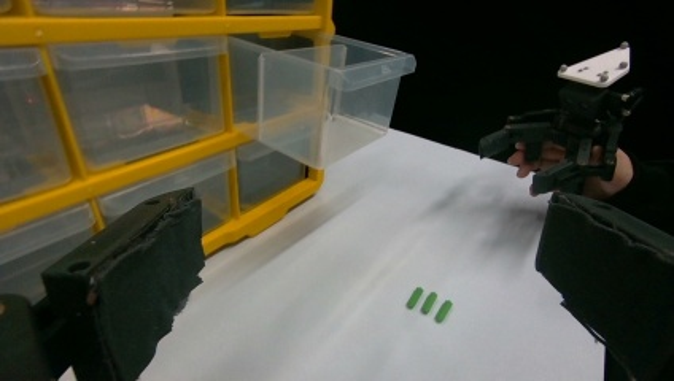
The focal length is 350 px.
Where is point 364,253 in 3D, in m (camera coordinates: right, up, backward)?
(0.030, -0.067, -0.369)

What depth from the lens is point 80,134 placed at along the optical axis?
0.215 metres

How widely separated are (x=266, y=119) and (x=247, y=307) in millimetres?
160

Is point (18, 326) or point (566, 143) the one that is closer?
point (18, 326)

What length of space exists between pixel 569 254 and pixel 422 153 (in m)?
0.543

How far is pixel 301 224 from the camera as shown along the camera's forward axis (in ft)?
1.322

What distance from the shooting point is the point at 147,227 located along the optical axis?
0.073 m

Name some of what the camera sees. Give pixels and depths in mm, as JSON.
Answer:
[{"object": "pulled-out drawer", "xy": [334, 96], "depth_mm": 241}]

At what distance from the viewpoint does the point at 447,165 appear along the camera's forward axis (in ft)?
1.877

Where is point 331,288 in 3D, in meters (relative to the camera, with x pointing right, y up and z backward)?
(-0.005, -0.091, -0.322)

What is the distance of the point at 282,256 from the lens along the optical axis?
0.352 m

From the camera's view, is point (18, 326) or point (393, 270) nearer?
point (18, 326)

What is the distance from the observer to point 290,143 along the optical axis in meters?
0.279

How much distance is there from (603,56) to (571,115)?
0.225 ft

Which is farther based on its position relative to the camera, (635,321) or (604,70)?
(604,70)

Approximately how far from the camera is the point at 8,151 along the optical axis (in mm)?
190

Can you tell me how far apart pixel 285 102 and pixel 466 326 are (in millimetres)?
242

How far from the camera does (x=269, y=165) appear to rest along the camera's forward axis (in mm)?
378
